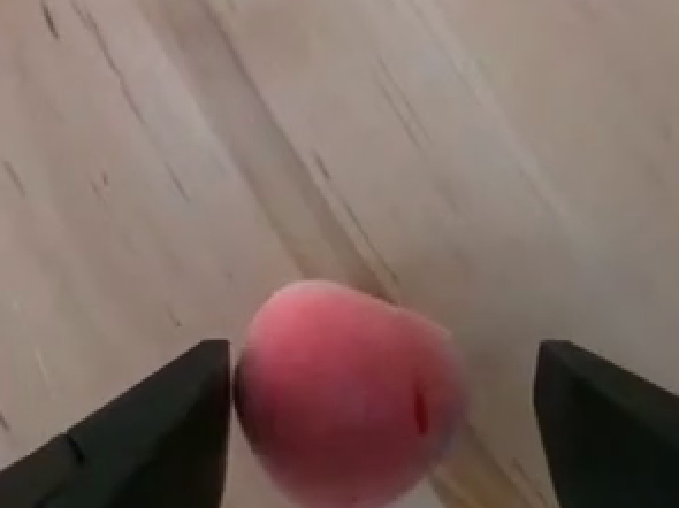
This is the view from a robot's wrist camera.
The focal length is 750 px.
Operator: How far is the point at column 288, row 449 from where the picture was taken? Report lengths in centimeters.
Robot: 10.1 cm
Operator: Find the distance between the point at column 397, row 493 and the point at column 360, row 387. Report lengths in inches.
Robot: 0.7 in
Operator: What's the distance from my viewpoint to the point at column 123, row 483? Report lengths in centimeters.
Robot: 6.3 cm
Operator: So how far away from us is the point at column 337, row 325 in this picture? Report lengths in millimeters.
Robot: 102 mm
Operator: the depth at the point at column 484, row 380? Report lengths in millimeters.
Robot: 125 mm
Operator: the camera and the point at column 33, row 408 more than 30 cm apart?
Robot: no
